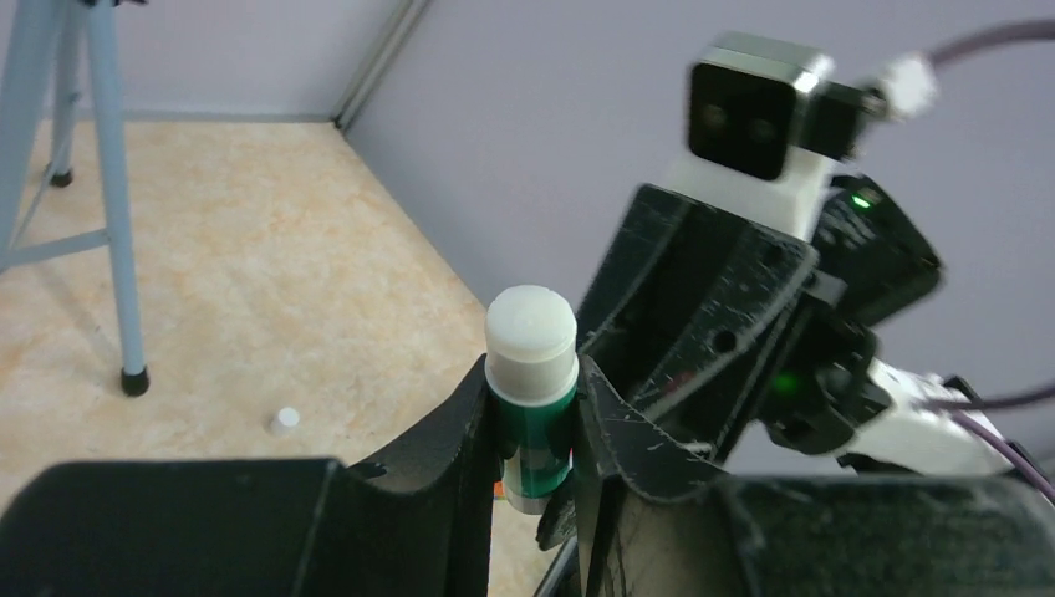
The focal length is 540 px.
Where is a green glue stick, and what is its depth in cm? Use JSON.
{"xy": [533, 360], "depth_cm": 10.0}
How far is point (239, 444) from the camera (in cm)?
47.6
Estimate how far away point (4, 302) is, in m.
0.423
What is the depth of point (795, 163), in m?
0.185
